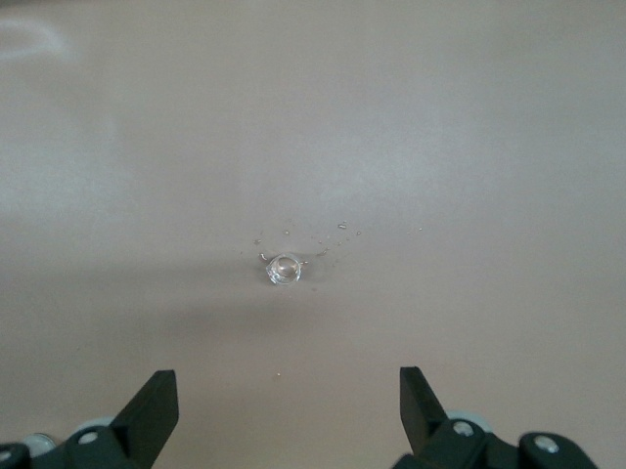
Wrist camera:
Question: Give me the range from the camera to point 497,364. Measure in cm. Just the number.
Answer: 67

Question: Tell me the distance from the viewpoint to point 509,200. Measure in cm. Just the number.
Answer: 65

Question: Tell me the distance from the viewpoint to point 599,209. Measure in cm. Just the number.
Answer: 65

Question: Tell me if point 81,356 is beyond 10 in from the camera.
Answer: yes

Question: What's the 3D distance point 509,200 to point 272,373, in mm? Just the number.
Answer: 512

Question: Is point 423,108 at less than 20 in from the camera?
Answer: no

